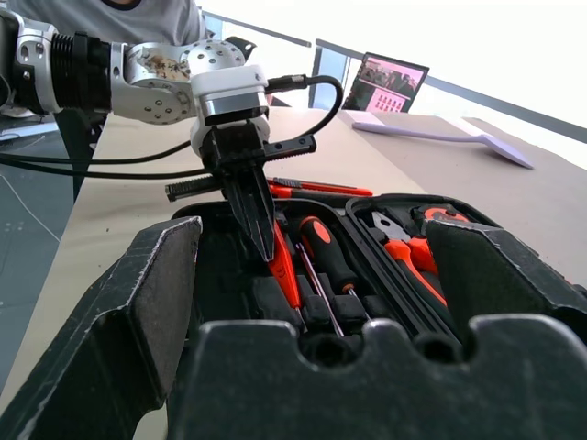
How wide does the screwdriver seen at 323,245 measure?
Approx. 2.2 cm
